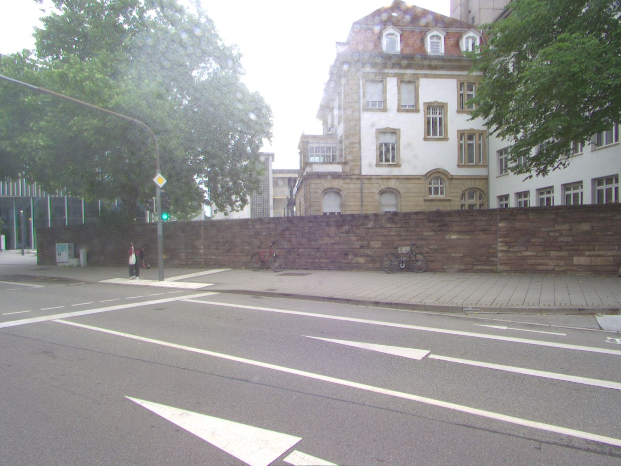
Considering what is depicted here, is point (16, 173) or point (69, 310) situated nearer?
point (69, 310)

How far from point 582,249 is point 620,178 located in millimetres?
10296

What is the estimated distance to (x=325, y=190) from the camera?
100 feet

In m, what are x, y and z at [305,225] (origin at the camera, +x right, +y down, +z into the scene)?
(-0.22, -0.30, 16.45)

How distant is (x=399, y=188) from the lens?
3106cm

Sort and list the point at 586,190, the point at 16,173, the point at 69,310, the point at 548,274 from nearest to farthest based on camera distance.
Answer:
1. the point at 69,310
2. the point at 548,274
3. the point at 16,173
4. the point at 586,190

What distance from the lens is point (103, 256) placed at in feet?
71.7

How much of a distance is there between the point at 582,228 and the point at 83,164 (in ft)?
66.3

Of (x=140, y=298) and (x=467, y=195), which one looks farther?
(x=467, y=195)

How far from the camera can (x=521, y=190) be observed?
27.5m

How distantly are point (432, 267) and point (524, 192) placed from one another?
1736cm

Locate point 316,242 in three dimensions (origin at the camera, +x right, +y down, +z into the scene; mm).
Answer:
(276, 406, 16283)

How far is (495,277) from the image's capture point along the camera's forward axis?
12.6 meters

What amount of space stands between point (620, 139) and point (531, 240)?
11504mm

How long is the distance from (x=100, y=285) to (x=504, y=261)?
14711 millimetres

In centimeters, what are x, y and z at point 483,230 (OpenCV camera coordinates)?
(623, -8, 1366)

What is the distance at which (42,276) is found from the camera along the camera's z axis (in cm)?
1831

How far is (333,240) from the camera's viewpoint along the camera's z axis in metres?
15.9

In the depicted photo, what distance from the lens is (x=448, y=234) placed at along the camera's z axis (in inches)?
558

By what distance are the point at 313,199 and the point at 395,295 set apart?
2102cm

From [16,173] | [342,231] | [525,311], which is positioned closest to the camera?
[525,311]

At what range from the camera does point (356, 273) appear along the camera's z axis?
14.5 meters

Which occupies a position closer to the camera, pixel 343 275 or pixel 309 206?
pixel 343 275
